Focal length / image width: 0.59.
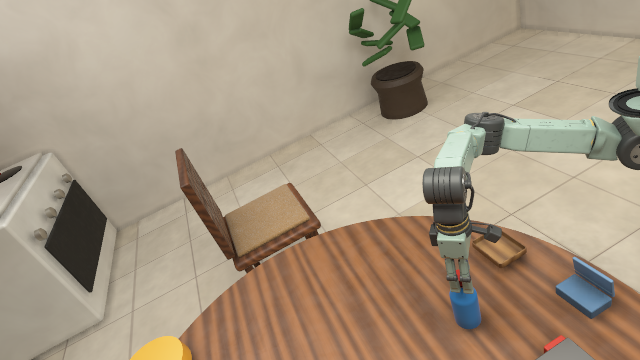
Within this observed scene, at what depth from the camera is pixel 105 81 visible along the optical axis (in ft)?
9.817

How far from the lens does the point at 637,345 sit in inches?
30.16

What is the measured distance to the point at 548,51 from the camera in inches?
140.62

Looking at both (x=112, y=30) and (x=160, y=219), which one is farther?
(x=160, y=219)

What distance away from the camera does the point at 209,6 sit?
9.989 ft

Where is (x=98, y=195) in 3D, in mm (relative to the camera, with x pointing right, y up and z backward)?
(-1910, -134, -3320)

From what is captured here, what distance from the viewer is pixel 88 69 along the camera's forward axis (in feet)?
9.578

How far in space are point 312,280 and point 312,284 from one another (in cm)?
1.6

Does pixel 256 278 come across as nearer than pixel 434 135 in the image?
Yes

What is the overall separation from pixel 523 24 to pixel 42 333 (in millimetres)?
5088

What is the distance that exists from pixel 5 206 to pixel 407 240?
7.758 feet

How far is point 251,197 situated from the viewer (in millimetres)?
3213

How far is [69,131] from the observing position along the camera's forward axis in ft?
9.978

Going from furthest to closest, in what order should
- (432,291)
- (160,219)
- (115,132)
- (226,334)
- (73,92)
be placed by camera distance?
(160,219)
(115,132)
(73,92)
(226,334)
(432,291)

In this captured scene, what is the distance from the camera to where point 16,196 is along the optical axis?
2.415 metres

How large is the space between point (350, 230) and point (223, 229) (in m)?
0.792

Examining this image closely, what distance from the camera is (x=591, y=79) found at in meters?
2.956

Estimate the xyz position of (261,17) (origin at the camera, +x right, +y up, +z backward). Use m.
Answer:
(-0.489, 1.358, -3.218)

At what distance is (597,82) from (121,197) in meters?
3.973

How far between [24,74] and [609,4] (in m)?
4.703

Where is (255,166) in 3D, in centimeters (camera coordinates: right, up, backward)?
(-61.2, 12.8, -365.4)

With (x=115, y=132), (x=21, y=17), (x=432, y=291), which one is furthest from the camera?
(x=115, y=132)
